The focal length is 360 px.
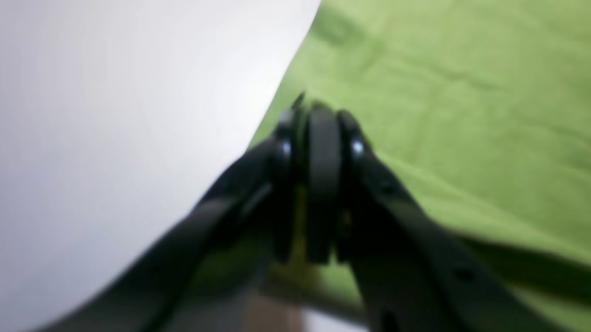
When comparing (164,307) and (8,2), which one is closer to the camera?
(164,307)

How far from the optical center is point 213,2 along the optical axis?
20.2 centimetres

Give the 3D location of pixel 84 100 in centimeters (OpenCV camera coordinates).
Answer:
(-10.1, -3.2, 17.6)

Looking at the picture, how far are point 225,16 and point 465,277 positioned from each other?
0.185 metres

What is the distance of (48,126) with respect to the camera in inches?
6.67

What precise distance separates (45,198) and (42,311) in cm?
4.6

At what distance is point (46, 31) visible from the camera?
18.5cm

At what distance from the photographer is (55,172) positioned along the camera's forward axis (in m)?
0.163

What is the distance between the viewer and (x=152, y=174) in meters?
0.167

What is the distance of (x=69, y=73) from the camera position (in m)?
0.179

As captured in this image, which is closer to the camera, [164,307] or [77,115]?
[164,307]

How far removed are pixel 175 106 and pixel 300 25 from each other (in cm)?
8.3

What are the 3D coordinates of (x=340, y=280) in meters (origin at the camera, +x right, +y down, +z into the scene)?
(0.020, 0.049, 0.156)

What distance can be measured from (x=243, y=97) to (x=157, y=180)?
58mm

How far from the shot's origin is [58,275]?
14.9 cm

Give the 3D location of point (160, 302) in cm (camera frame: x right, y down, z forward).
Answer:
(-2.0, 2.1, 5.6)

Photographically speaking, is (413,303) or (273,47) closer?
(413,303)

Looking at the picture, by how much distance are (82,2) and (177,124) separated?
0.089m

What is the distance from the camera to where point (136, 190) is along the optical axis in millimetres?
164

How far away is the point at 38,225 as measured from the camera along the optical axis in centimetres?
15.4

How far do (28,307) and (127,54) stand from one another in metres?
0.121
